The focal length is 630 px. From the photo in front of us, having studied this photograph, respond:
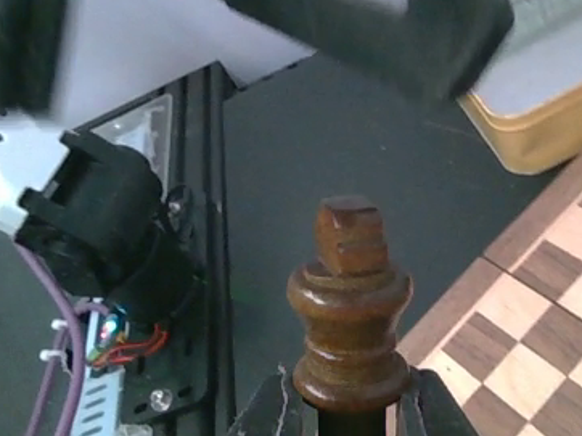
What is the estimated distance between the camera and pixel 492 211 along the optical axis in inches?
16.38

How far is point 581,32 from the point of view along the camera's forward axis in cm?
48.5

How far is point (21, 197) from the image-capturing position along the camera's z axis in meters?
0.374

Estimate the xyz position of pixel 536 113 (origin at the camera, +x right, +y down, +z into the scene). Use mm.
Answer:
(153, -65, 380)

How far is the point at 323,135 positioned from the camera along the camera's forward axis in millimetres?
546

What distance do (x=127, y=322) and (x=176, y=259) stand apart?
70 mm

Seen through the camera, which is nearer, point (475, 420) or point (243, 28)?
point (475, 420)

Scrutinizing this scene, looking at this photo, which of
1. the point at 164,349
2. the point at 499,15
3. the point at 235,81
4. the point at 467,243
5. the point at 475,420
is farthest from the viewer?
the point at 235,81

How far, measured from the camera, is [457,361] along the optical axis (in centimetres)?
33.9

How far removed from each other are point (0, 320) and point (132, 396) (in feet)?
0.690

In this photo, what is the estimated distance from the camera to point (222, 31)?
0.683m

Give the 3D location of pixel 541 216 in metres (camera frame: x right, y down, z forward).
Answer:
(0.150, -0.001, 0.368)

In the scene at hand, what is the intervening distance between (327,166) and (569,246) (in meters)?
0.223

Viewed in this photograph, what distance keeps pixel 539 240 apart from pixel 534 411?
0.101 meters

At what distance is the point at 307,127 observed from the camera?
565 mm

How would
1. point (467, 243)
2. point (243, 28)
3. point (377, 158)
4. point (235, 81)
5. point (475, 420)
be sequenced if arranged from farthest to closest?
point (235, 81) → point (243, 28) → point (377, 158) → point (467, 243) → point (475, 420)

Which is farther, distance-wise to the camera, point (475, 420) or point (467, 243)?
point (467, 243)

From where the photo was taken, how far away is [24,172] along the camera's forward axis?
0.380 m

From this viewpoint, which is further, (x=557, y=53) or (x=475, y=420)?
(x=557, y=53)

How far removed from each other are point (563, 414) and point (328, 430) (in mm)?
258

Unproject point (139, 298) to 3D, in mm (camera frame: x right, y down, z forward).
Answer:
(-105, 55, 447)

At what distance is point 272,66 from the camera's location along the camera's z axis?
28.24 inches

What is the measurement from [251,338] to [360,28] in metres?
0.371
